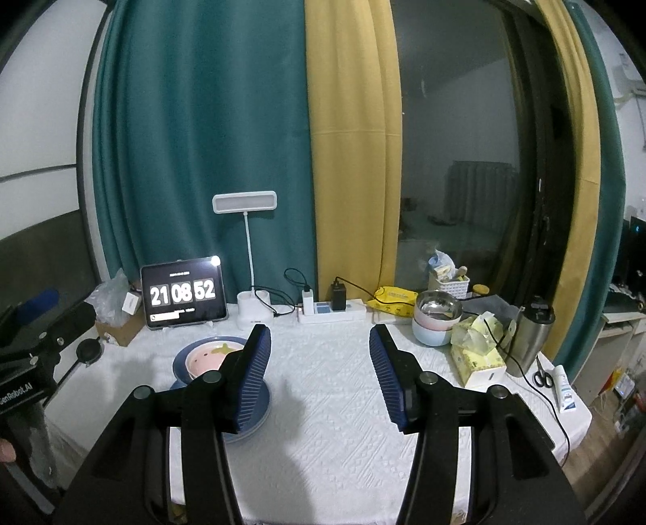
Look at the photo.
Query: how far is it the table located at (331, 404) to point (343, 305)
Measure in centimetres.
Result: 30.5
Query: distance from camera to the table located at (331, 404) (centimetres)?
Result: 40.2
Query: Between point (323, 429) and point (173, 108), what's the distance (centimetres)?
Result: 86.0
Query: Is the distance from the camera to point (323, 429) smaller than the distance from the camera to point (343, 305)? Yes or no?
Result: Yes
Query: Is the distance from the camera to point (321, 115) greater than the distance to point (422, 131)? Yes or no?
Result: No
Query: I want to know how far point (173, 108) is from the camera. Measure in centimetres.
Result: 52.2
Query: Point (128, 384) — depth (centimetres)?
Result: 36.6
